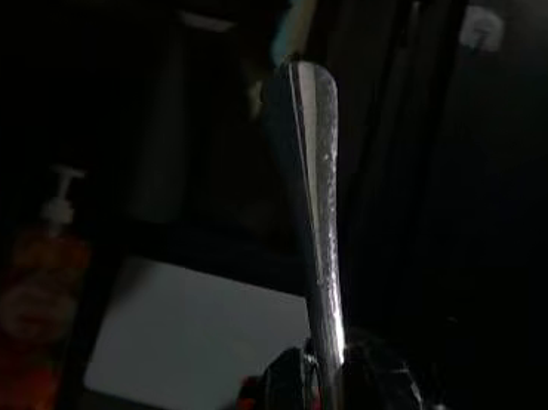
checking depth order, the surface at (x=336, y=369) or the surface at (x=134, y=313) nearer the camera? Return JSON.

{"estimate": "surface at (x=336, y=369)"}

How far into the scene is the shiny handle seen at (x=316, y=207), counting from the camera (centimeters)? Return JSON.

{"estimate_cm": 10.9}

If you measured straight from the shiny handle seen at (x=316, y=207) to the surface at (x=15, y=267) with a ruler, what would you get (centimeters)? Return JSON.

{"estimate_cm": 61.8}

